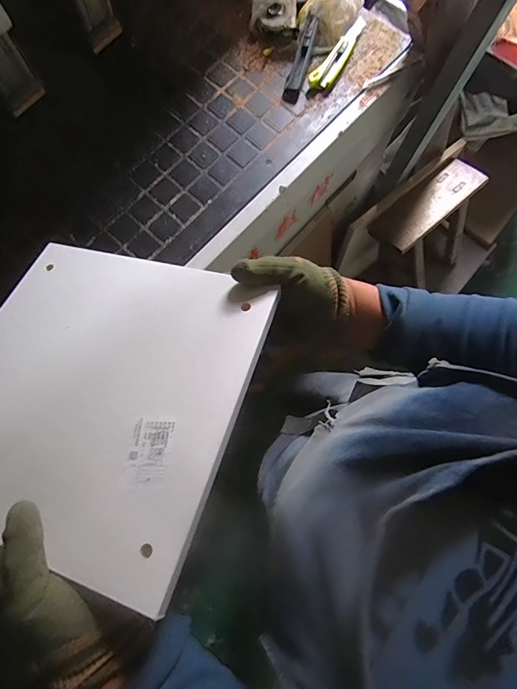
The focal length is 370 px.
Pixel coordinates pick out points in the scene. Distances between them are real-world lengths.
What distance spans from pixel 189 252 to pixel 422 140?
798mm

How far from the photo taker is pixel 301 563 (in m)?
0.28

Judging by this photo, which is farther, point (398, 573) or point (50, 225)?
point (50, 225)

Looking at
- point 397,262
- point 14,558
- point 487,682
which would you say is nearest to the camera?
point 487,682

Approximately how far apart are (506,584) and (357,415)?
0.20 m

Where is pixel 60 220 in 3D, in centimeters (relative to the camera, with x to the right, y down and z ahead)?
(-34.9, -21.9, 65.6)

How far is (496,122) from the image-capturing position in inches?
45.38

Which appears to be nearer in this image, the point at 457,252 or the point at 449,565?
the point at 449,565

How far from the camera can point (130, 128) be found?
2.266 feet

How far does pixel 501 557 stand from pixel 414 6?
2.763 ft

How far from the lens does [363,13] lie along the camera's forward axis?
736mm

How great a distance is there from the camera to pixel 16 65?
0.58 meters

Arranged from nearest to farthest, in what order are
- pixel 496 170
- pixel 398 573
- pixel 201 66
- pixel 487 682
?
pixel 487 682, pixel 398 573, pixel 201 66, pixel 496 170

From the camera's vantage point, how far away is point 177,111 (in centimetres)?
70.6

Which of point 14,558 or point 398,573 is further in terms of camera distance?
point 14,558

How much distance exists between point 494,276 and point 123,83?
1.50m

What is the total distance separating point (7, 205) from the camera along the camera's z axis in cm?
66.0

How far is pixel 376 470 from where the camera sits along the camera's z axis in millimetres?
266

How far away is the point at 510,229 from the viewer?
1.55 meters

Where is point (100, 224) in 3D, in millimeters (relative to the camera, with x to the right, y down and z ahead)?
(-280, -212, 658)

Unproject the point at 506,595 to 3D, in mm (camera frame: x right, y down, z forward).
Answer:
(108, 109, 162)

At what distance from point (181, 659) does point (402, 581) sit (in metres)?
0.20

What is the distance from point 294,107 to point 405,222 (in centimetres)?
44.2
